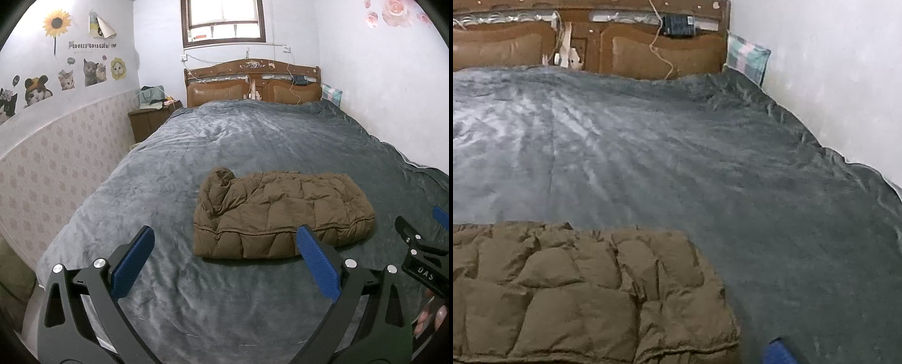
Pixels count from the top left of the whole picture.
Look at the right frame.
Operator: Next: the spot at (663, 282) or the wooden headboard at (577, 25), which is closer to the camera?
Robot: The spot at (663, 282)
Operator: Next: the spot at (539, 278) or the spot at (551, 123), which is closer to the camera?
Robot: The spot at (539, 278)
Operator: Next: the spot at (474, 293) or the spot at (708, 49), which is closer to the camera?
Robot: The spot at (474, 293)
